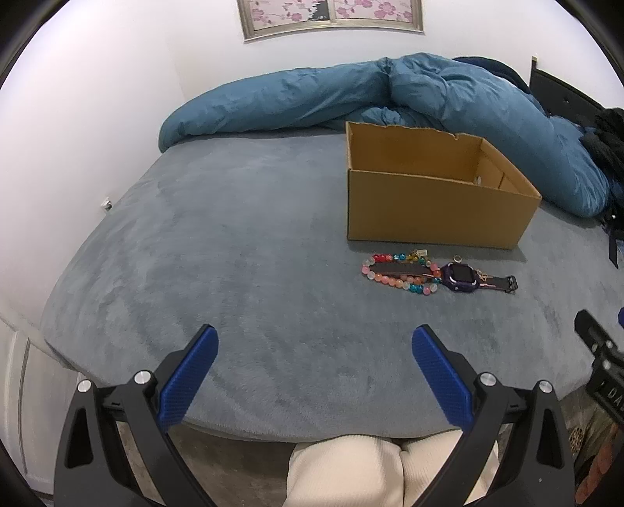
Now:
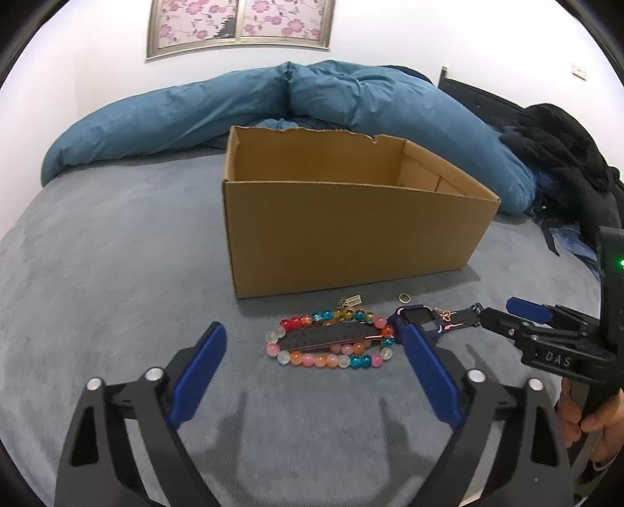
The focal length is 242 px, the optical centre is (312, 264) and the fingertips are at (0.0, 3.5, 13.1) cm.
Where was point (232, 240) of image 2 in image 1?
[351, 206]
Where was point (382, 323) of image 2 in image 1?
[434, 268]
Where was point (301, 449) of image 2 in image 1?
[368, 327]
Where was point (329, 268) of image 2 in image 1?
[408, 228]
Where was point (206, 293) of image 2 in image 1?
[327, 234]
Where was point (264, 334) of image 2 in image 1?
[361, 261]
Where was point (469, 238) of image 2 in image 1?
[514, 225]
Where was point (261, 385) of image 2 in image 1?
[354, 289]
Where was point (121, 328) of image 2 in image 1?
[264, 251]
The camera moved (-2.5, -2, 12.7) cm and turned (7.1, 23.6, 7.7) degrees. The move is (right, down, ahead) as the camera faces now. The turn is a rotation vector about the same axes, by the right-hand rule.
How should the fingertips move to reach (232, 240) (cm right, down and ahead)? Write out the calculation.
Match in image 1: (351, 206)
Lens distortion: too large to triangulate
Depth by eye ≈ 16.8 cm
Right of the camera ≈ -5.8 cm
Down from the camera ≈ -1.7 cm
From the fingertips = (right, down, depth) - fingertips = (-5.8, -1.7, 16.8) - (0.0, 3.5, 13.1) = (-5.8, -5.2, 3.7) cm
Between the fingers? no
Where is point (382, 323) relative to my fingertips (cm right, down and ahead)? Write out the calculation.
Match in image 1: (434, 268)
Lens distortion: too large to triangulate
Depth by eye ≈ 19.4 cm
Right of the camera ≈ 5.9 cm
Down from the camera ≈ 5.0 cm
From the fingertips = (right, down, depth) - fingertips = (5.9, 5.0, 19.4) - (0.0, 3.5, 13.1) = (5.9, 1.5, 6.3) cm
Between the fingers? no
